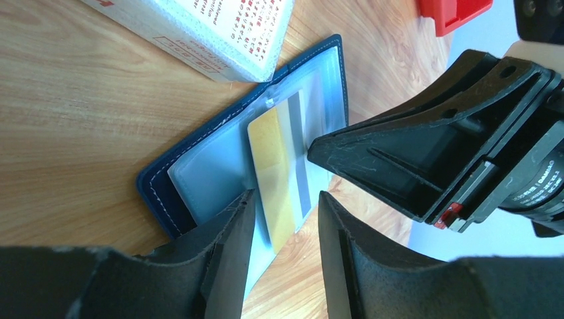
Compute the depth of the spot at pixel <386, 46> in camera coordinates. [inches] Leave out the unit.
11.6
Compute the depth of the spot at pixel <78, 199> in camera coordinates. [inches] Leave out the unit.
3.5
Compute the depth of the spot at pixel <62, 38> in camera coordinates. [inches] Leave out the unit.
3.1
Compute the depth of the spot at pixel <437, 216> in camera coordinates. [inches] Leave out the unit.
6.6
